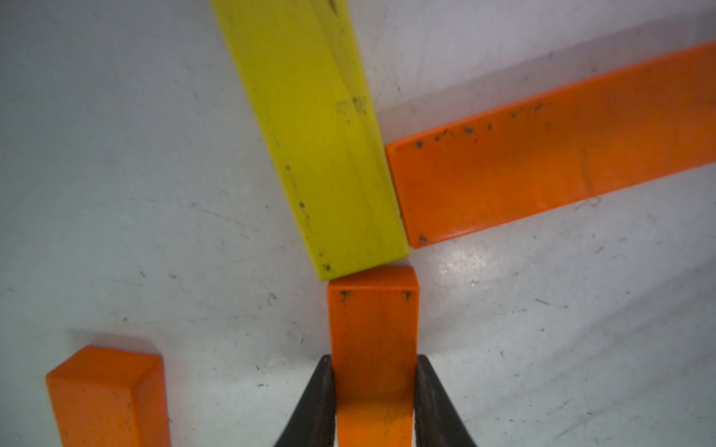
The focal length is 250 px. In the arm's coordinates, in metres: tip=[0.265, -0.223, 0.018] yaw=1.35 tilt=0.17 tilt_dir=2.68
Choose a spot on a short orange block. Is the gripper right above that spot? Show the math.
Short orange block: at (374, 329)
Going straight down, the gripper lands at: (370, 366)
Gap right in the image ~ 0.001 m
Gap up in the image ~ 0.024 m
Image right, in the arm's axes = (cos(yaw), sin(yaw)) = (cos(1.35), sin(1.35)) = (0.219, 0.976)
Image up, in the arm's axes = (-sin(yaw), cos(yaw)) = (-0.976, 0.219)
Move = gap right * image right + gap up * image up = 0.001 * (0.219, 0.976) + 0.024 * (-0.976, 0.219) = (-0.023, 0.006) m
Goal = tip + move = (0.265, -0.223) + (-0.023, 0.006) = (0.242, -0.217) m
Length of the move = sqrt((-0.023)**2 + 0.006**2) = 0.024 m
Lined up (within 0.02 m)? 0.024 >= 0.02, so no
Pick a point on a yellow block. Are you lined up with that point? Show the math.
Yellow block: at (322, 147)
Going straight down, the gripper lands at: (370, 366)
Gap right in the image ~ -0.012 m
Gap up in the image ~ 0.075 m
Image right, in the arm's axes = (cos(yaw), sin(yaw)) = (cos(1.35), sin(1.35)) = (0.219, 0.976)
Image up, in the arm's axes = (-sin(yaw), cos(yaw)) = (-0.976, 0.219)
Move = gap right * image right + gap up * image up = -0.012 * (0.219, 0.976) + 0.075 * (-0.976, 0.219) = (-0.076, 0.005) m
Goal = tip + move = (0.265, -0.223) + (-0.076, 0.005) = (0.189, -0.218) m
Length of the move = sqrt((-0.076)**2 + 0.005**2) = 0.076 m
Lined up (within 0.02 m)? 0.076 >= 0.02, so no
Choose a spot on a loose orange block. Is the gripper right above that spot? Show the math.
Loose orange block: at (108, 399)
Going straight down, the gripper lands at: (370, 366)
Gap right in the image ~ -0.093 m
Gap up in the image ~ -0.003 m
Image right, in the arm's axes = (cos(yaw), sin(yaw)) = (cos(1.35), sin(1.35)) = (0.219, 0.976)
Image up, in the arm's axes = (-sin(yaw), cos(yaw)) = (-0.976, 0.219)
Move = gap right * image right + gap up * image up = -0.093 * (0.219, 0.976) + (-0.003) * (-0.976, 0.219) = (-0.017, -0.091) m
Goal = tip + move = (0.265, -0.223) + (-0.017, -0.091) = (0.248, -0.314) m
Length of the move = sqrt((-0.017)**2 + (-0.091)**2) = 0.093 m
Lined up (within 0.02 m)? 0.093 >= 0.02, so no
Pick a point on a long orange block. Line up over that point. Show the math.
Long orange block: at (543, 155)
Going straight down, the gripper lands at: (370, 366)
Gap right in the image ~ 0.043 m
Gap up in the image ~ 0.073 m
Image right, in the arm's axes = (cos(yaw), sin(yaw)) = (cos(1.35), sin(1.35)) = (0.219, 0.976)
Image up, in the arm's axes = (-sin(yaw), cos(yaw)) = (-0.976, 0.219)
Move = gap right * image right + gap up * image up = 0.043 * (0.219, 0.976) + 0.073 * (-0.976, 0.219) = (-0.062, 0.058) m
Goal = tip + move = (0.265, -0.223) + (-0.062, 0.058) = (0.203, -0.165) m
Length of the move = sqrt((-0.062)**2 + 0.058**2) = 0.085 m
Lined up before the move (within 0.02 m)? 0.085 >= 0.02, so no
